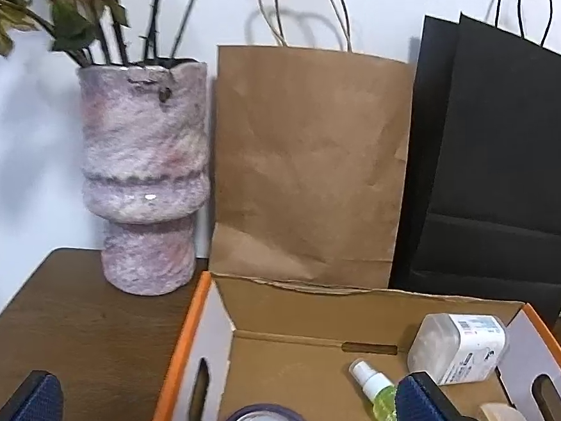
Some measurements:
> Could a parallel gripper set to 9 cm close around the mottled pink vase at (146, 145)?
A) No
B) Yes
A) No
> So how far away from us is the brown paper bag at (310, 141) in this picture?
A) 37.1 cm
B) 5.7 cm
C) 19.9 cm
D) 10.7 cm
A) 37.1 cm
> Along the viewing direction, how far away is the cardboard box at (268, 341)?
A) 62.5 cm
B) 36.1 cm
B) 36.1 cm
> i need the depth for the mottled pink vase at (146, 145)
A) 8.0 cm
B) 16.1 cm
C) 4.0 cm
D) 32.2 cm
D) 32.2 cm
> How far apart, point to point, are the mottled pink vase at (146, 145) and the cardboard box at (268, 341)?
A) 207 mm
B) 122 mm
A) 207 mm
